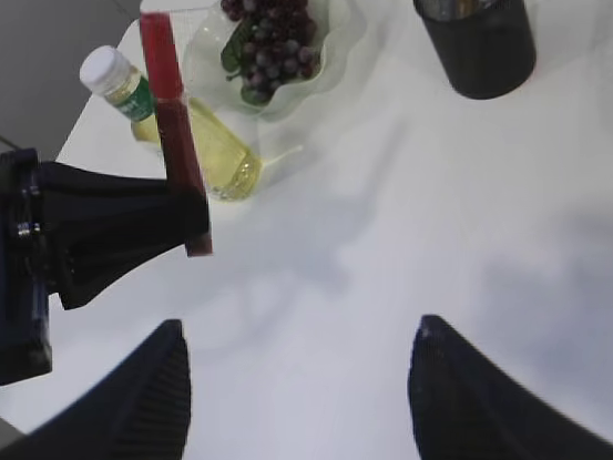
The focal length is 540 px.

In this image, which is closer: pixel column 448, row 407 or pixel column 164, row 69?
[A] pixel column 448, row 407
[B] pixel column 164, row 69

A

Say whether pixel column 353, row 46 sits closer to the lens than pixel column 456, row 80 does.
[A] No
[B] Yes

A

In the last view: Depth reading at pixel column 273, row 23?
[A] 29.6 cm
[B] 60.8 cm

B

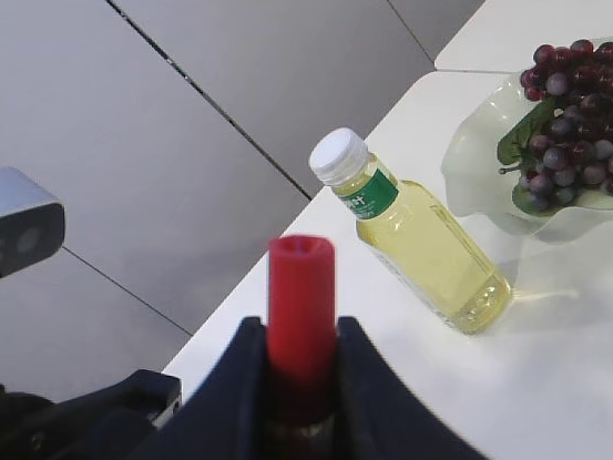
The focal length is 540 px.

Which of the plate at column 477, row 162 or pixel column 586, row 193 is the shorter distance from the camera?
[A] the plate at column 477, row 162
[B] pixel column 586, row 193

B

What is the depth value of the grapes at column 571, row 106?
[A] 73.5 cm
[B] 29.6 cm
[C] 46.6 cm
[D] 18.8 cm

C

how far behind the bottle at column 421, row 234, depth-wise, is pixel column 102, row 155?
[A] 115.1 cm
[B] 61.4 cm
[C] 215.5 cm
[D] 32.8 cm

B

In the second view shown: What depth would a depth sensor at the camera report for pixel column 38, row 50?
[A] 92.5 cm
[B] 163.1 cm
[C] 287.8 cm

A

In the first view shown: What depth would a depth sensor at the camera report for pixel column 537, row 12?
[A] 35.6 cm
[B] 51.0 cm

B

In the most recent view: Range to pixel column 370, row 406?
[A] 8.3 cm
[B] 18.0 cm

A

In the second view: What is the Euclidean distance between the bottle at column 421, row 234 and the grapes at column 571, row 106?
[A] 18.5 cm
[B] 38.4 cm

A

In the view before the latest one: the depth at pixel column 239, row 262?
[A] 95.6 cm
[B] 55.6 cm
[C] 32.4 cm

B

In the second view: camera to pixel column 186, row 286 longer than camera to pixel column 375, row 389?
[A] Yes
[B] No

A

